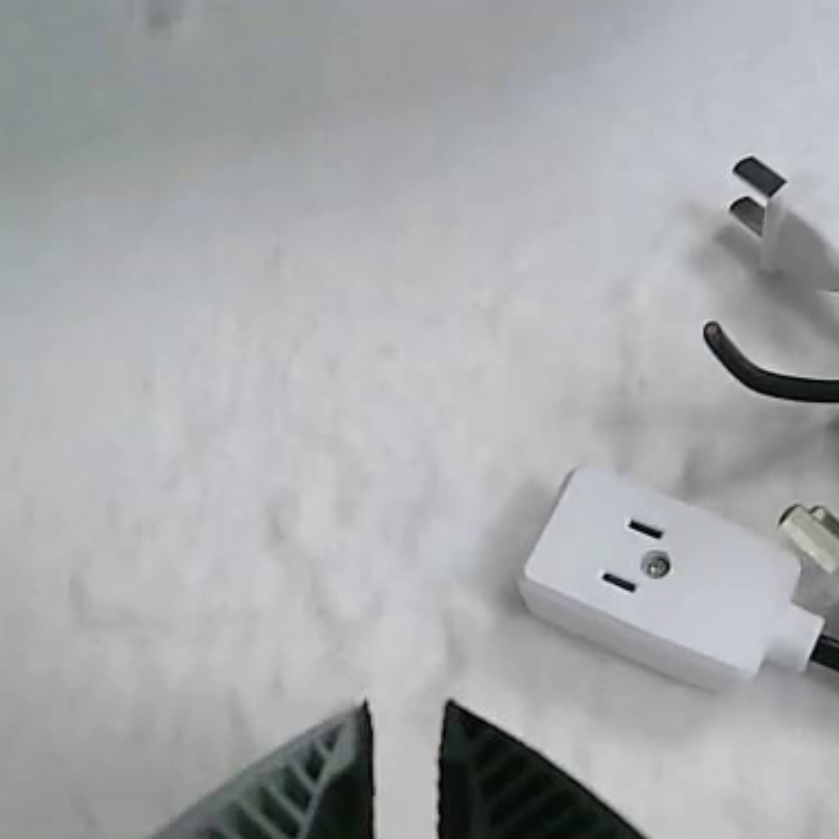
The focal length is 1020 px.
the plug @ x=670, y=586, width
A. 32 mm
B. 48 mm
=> A
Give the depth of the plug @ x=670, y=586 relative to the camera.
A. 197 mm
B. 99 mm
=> A
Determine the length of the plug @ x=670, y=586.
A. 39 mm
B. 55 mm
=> B
